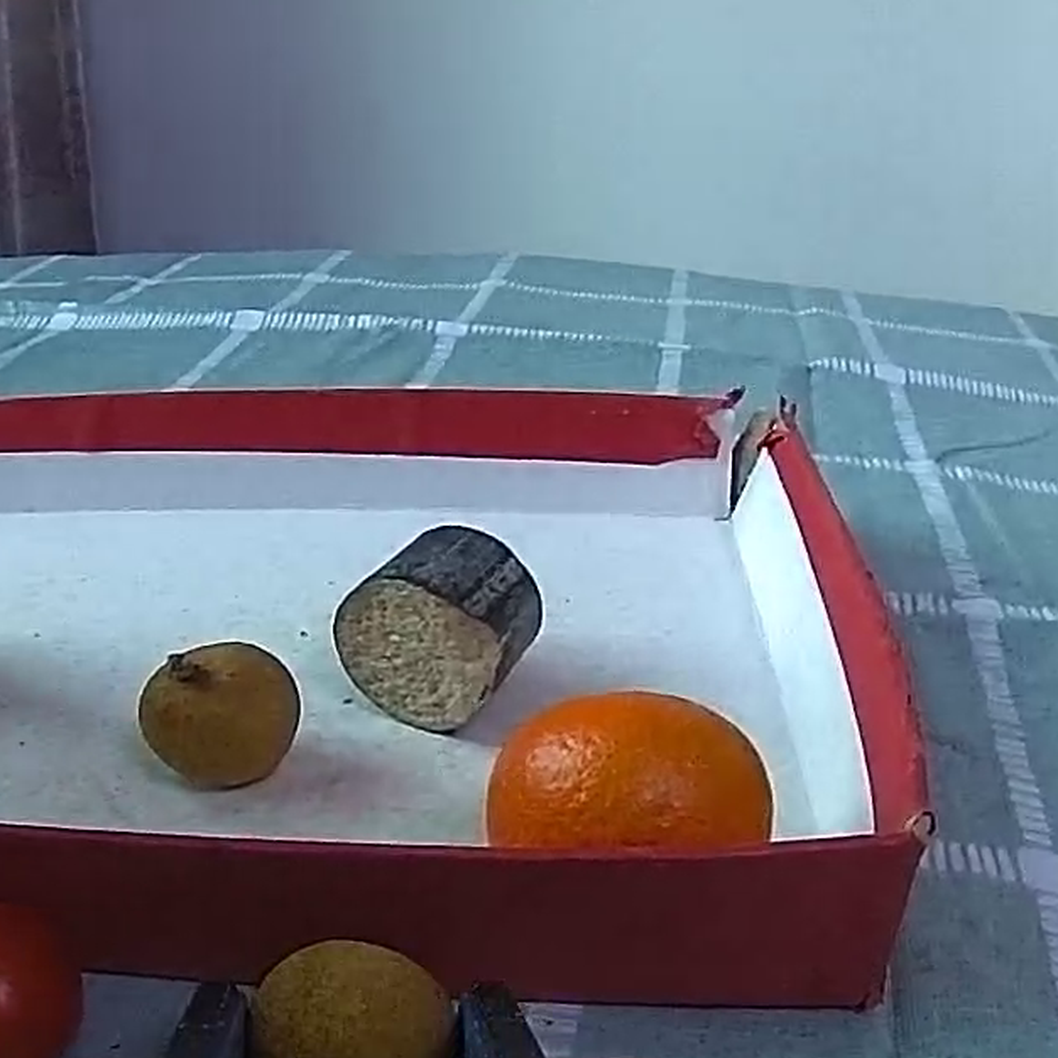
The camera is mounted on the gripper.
After a horizontal flip of the image, would the orange @ (631, 774) sit on the left side of the brown fruit @ (352, 1036)?
[1] no [2] yes
2
Of the two ends of the x-interval covering the orange @ (631, 774) and the brown fruit @ (352, 1036), which, right or left, is set by the brown fruit @ (352, 1036)?
[1] left [2] right
1
